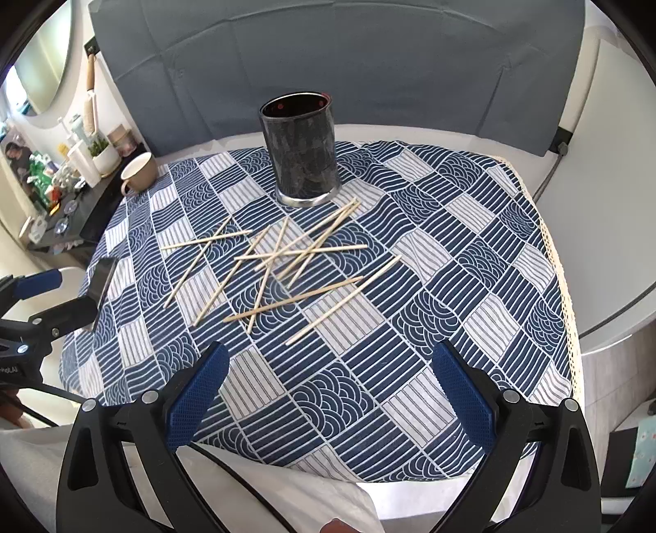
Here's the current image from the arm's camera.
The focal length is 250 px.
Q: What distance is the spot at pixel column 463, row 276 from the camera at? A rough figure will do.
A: 32 centimeters
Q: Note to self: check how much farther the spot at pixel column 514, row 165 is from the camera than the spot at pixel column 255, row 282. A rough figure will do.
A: 18 centimeters
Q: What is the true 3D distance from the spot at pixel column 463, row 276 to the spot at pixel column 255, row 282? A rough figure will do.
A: 29 centimeters
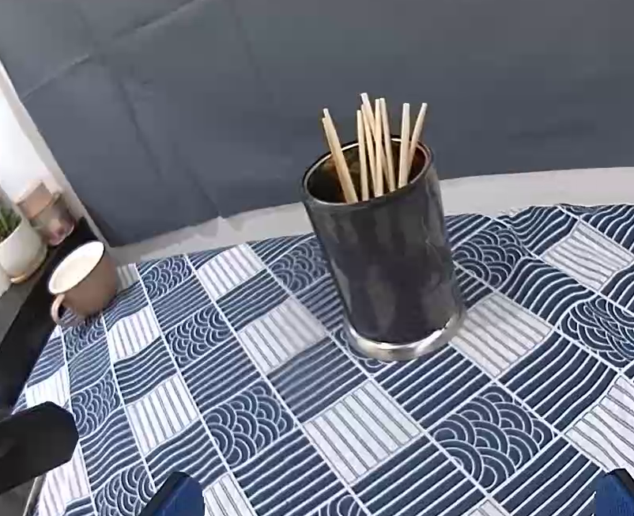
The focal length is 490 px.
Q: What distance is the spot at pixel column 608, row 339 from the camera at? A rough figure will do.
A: 35 centimeters
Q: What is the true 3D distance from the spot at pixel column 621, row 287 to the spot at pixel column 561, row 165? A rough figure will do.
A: 21 centimeters
